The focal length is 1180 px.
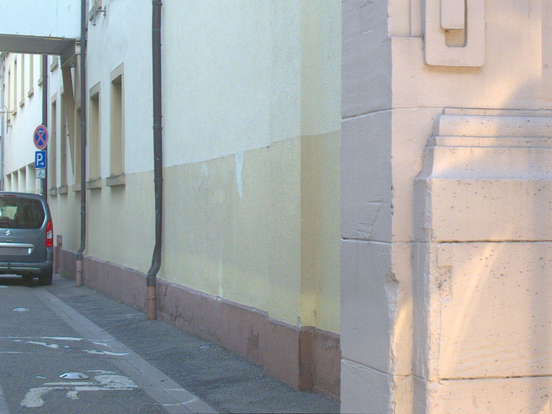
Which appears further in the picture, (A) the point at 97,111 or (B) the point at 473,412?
(A) the point at 97,111

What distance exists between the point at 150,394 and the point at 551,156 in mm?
6033

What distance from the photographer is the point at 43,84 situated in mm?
34775

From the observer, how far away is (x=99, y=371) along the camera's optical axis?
9.81 m

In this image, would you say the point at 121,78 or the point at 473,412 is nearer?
the point at 473,412

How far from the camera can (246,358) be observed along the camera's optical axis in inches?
393

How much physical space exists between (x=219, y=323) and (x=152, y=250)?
442 cm

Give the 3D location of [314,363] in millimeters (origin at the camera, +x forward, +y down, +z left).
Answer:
(7985, 1051, -260)

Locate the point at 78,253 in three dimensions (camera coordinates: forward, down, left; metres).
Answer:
(24.16, 0.95, 4.05)

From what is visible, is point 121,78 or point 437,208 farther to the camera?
point 121,78

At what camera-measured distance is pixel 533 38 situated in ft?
10.3

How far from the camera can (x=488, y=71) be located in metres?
3.07

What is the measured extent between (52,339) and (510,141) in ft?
32.1

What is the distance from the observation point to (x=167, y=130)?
1377cm

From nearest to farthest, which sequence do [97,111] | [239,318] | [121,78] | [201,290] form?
[239,318] → [201,290] → [121,78] → [97,111]

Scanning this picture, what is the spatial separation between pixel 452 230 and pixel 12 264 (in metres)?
19.8

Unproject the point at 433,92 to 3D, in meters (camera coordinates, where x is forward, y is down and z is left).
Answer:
(3.07, -0.29, -0.41)

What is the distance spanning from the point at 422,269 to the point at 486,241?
0.18 metres

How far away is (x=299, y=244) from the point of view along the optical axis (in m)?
8.18

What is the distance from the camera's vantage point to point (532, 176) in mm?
3068

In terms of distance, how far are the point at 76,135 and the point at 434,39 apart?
23483mm

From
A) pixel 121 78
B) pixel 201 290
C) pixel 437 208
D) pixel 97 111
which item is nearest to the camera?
pixel 437 208

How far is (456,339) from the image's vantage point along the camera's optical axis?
2.98 metres
